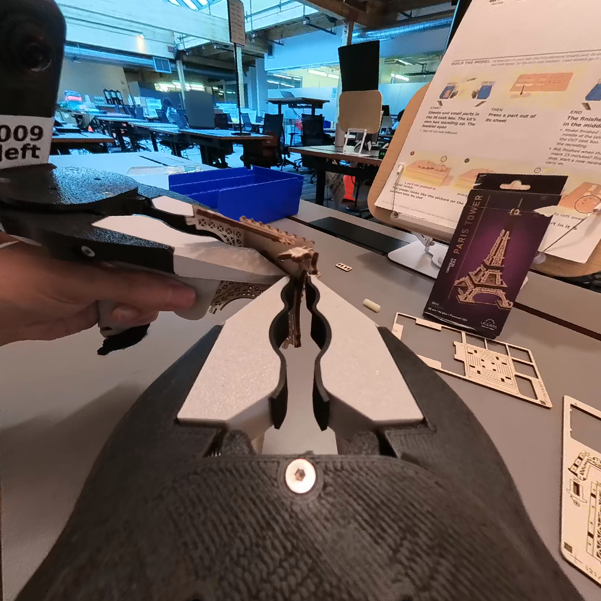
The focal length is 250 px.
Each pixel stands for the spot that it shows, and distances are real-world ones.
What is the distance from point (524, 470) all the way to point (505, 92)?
0.469 meters

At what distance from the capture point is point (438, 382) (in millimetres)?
73

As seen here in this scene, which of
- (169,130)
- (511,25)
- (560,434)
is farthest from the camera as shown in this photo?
(169,130)

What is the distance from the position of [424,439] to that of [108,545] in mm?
64

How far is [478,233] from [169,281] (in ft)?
1.232

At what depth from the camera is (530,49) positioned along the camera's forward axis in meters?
0.343

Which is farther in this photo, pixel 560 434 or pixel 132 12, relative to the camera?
pixel 132 12

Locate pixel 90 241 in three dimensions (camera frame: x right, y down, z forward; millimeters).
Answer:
(-95, -27, 114)

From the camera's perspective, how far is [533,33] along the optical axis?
13.49 inches

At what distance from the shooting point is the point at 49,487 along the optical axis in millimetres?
184

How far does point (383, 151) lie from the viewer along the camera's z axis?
1780mm

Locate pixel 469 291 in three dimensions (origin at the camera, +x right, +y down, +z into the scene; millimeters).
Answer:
(228, -12, 340)

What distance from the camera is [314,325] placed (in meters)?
0.106

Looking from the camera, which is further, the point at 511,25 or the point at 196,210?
the point at 511,25

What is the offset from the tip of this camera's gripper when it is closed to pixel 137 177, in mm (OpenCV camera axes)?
(-625, -460, 816)

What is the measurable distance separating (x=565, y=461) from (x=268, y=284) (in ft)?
0.952

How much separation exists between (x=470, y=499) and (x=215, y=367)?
0.068 meters

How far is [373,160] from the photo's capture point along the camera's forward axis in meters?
1.702

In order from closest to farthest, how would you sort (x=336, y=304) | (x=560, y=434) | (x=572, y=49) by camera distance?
(x=336, y=304) → (x=560, y=434) → (x=572, y=49)

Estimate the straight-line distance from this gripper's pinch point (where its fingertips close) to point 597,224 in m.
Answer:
0.386

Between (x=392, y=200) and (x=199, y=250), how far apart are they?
0.395m

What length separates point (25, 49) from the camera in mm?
111

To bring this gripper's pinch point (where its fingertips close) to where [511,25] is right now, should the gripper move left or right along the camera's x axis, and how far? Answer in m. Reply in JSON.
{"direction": "right", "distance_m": 0.300}

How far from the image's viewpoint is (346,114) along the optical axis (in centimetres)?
182.0

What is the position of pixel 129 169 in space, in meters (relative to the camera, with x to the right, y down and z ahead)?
(-0.718, -0.548, 1.058)

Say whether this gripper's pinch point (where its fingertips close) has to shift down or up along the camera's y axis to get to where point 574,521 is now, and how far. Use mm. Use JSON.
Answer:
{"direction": "down", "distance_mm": 172}

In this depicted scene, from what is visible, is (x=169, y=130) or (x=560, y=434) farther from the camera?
(x=169, y=130)
